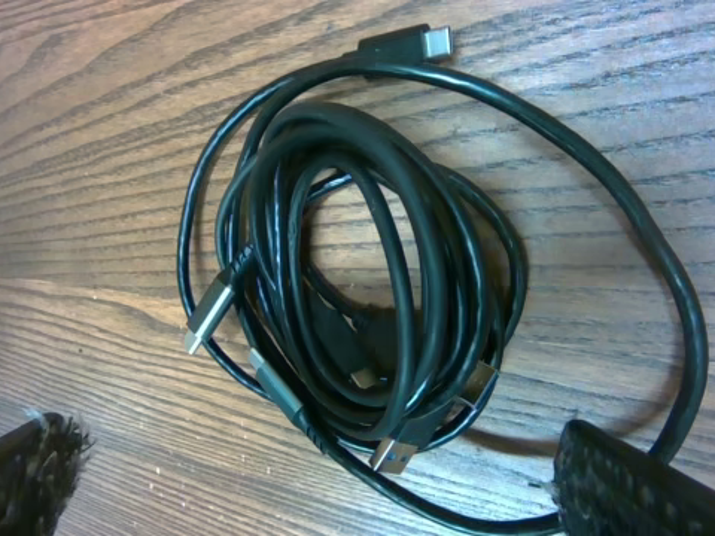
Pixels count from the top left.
[INFO] depth reading for the spot at <279, 58>: 17.1 cm.
[INFO] d(the spot at <455, 489>, the spot at <128, 75>): 20.7 cm.
[INFO] the spot at <137, 344> camera distance: 21.7 cm.
